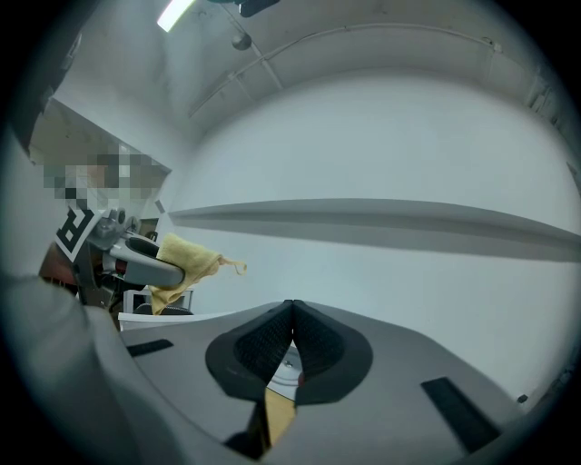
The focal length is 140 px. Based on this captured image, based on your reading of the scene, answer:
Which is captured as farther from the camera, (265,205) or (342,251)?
(265,205)

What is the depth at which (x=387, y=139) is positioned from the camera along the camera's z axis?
50.8 centimetres

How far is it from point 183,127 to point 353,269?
3130 mm

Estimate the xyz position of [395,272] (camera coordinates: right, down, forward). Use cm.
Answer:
(43.8, 17.1, 48.8)

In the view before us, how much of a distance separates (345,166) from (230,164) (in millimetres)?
930

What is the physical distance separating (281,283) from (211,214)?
993 mm

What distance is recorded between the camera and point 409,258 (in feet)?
1.558

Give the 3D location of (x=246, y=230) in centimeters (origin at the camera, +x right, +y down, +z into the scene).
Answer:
(-31.8, -1.7, 92.9)

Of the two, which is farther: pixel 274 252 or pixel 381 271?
pixel 274 252

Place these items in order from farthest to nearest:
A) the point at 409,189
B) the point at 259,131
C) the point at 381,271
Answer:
1. the point at 259,131
2. the point at 381,271
3. the point at 409,189

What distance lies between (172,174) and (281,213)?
6.933 feet

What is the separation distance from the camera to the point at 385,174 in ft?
1.550

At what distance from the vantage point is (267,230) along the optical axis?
84.7 cm

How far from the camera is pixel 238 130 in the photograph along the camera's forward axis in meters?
1.241

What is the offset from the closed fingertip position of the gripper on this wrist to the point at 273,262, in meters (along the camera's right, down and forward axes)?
(-0.096, 0.118, 0.652)

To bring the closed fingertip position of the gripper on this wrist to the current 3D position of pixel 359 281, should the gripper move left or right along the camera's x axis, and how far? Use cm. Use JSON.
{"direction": "right", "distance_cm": 30.4}

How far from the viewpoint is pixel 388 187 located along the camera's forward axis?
45.3 cm

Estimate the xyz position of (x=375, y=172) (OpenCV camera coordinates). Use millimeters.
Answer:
(349, -254, 494)

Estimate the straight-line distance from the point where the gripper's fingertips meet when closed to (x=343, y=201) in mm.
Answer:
530

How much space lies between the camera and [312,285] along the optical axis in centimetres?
63.0

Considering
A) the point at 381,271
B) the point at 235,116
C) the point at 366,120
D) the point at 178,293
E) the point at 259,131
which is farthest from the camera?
the point at 235,116

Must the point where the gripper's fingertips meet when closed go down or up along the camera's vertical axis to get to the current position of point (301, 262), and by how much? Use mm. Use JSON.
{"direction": "down", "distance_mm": 102}

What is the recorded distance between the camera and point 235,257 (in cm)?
90.5

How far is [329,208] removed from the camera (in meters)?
0.645

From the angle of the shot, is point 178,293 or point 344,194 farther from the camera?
point 344,194

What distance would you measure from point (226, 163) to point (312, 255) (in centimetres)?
107.9

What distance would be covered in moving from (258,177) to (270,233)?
35.6 cm
